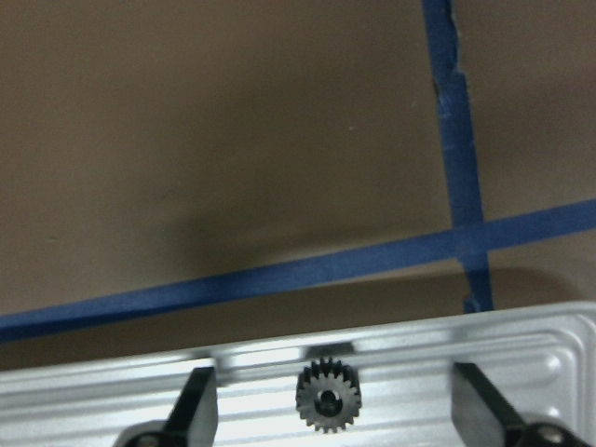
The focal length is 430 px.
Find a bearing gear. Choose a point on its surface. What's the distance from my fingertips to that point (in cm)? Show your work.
Where the fingertips would meet: pixel (331, 379), depth ≈ 16.0 cm
Bearing gear: pixel (328, 390), depth ≈ 14.4 cm
Ahead = object depth - fingertip depth = 14.4 - 16.0 = -1.6 cm
Right of the fingertips ≈ -0.2 cm
Down from the fingertips ≈ -0.2 cm
Straight-line distance = √(ahead² + right² + down²) = √((-1.6)² + (-0.2)² + (-0.2)²) = 1.6 cm
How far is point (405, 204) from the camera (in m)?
0.141
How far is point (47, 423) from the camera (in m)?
0.161
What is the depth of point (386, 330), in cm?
14.8
